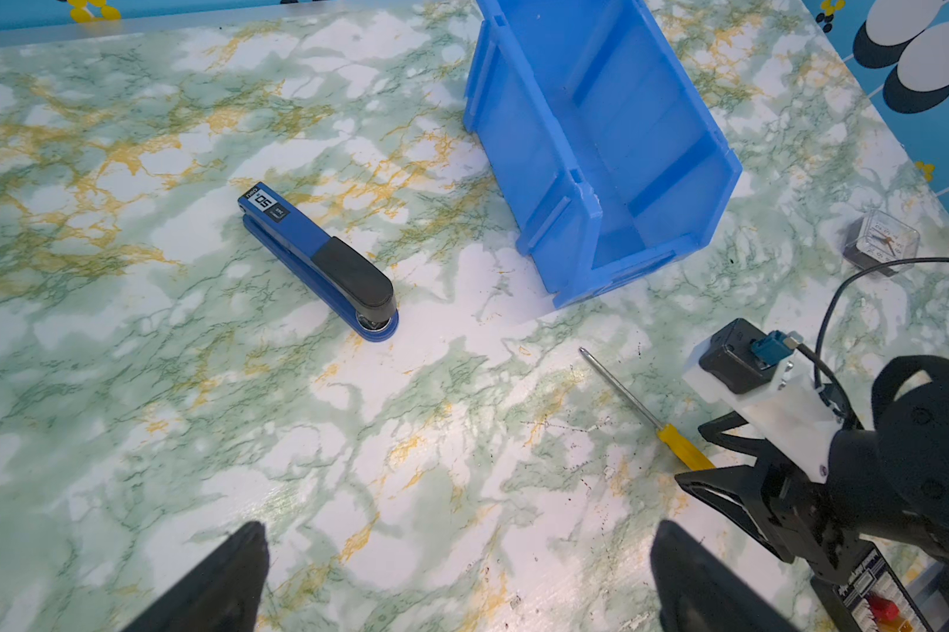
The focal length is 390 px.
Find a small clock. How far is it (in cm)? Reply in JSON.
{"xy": [880, 239], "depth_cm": 45.8}
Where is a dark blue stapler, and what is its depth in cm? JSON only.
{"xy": [341, 275], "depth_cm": 27.9}
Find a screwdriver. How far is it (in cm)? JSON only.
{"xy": [688, 454], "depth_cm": 34.2}
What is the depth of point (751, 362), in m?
0.24
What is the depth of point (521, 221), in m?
0.37
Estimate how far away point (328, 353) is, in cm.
31.7
